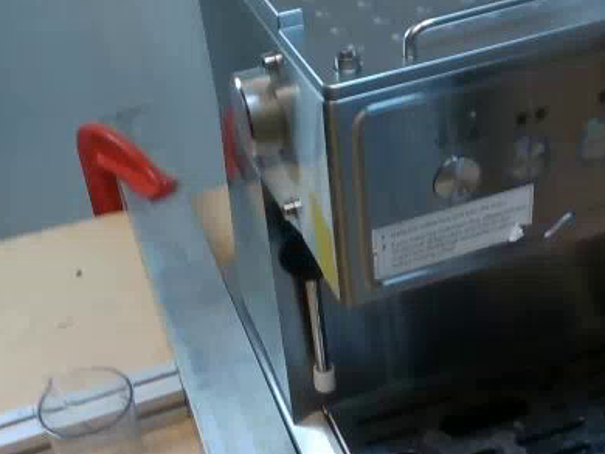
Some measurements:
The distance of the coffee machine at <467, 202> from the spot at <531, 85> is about 5 centimetres.
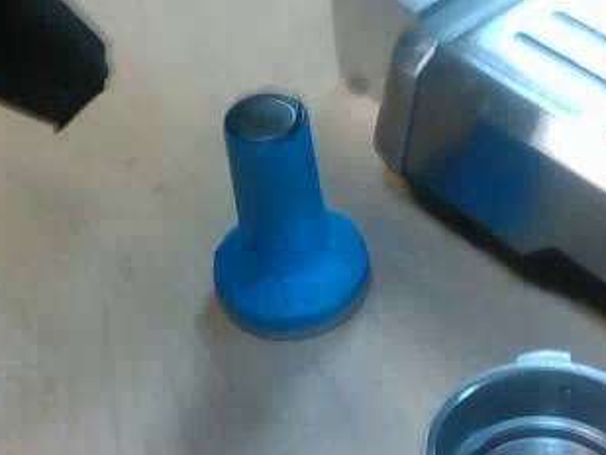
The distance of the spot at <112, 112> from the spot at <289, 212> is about 14 centimetres.
